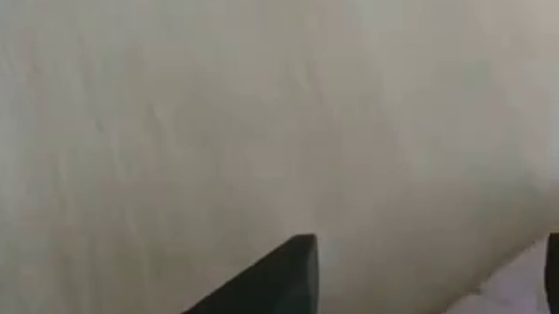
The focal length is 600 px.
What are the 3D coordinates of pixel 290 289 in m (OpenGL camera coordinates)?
(0.002, -0.018, -0.084)

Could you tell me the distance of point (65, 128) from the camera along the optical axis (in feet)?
0.581

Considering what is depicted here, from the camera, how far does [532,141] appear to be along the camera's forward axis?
0.202 metres

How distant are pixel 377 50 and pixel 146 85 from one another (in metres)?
0.070

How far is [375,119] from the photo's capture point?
0.626 ft

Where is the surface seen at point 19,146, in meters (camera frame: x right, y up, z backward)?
(-0.069, 0.003, -0.177)

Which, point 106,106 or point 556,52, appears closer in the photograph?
point 106,106

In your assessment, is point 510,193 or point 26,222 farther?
point 510,193

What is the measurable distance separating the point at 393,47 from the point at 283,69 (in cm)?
3.7

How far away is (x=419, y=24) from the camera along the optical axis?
19.1cm

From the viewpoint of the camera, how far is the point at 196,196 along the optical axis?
0.592 ft

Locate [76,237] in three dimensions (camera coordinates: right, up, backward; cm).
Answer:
(-5.5, -2.2, -17.9)

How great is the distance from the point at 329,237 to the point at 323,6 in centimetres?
7.1

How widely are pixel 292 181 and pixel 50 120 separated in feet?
0.225

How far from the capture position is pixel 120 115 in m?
0.177

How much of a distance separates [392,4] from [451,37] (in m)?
0.023

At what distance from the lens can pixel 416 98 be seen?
0.634 feet

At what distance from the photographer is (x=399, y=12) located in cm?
18.9

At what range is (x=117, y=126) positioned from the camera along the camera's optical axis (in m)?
0.177

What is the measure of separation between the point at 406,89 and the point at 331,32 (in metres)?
0.031

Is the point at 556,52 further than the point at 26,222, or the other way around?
the point at 556,52
